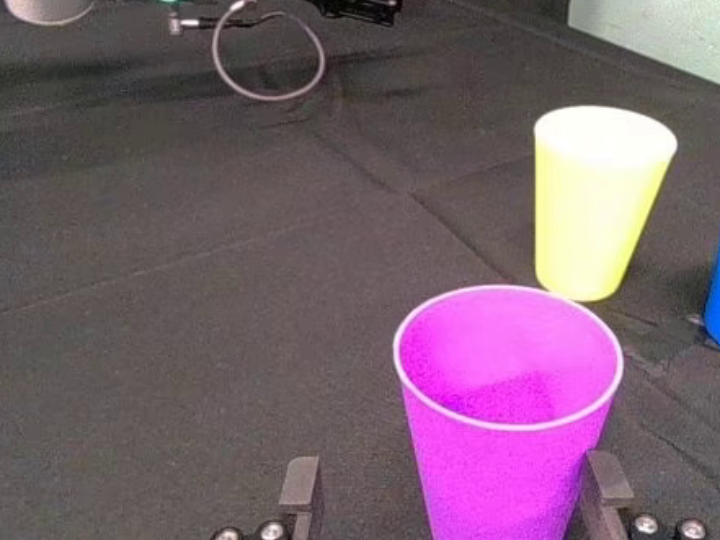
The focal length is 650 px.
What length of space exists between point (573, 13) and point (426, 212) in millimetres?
826

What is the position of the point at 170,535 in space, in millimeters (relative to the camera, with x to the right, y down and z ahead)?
(-66, 93, 228)

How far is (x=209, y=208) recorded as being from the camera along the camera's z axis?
40.6 cm

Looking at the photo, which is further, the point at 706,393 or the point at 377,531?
the point at 706,393

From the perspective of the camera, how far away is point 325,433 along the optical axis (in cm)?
26.0

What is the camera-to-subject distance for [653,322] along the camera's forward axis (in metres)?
0.304

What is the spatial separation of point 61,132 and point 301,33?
292 mm

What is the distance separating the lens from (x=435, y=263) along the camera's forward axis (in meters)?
0.350

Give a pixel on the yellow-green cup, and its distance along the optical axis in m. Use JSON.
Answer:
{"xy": [600, 201], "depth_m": 0.276}

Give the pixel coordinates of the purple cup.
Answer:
(508,428)

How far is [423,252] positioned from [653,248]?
0.432 feet

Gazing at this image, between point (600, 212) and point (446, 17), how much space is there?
0.524 meters

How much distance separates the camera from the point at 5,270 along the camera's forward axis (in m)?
0.363

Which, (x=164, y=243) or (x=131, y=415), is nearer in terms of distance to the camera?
(x=131, y=415)

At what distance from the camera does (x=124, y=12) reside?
777 mm

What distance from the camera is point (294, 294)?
1.094ft

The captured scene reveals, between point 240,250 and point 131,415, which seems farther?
point 240,250

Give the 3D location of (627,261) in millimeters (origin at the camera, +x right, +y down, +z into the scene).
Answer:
(134, -4, 312)

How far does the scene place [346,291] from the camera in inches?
13.15
